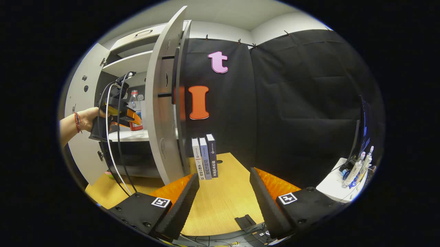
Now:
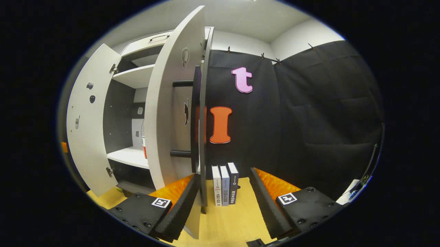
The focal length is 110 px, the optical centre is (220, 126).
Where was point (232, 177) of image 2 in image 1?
[210, 145]
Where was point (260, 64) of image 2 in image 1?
[236, 48]
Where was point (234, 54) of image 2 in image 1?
[211, 40]
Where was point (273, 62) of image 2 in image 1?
[249, 47]
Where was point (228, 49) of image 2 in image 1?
[206, 37]
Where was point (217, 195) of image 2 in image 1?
[198, 166]
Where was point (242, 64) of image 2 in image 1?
[218, 49]
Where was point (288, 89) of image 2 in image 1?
[263, 69]
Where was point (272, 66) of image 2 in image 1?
[247, 50]
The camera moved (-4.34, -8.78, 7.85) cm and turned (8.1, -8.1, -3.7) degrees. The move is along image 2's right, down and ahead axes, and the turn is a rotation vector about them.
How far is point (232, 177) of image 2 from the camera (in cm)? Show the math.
Same point in image 1: (210, 145)
Lens distortion: too large to triangulate
Depth: about 47.1 cm
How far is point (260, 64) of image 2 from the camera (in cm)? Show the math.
Same point in image 1: (236, 48)
Lens distortion: too large to triangulate
Depth: about 87.4 cm
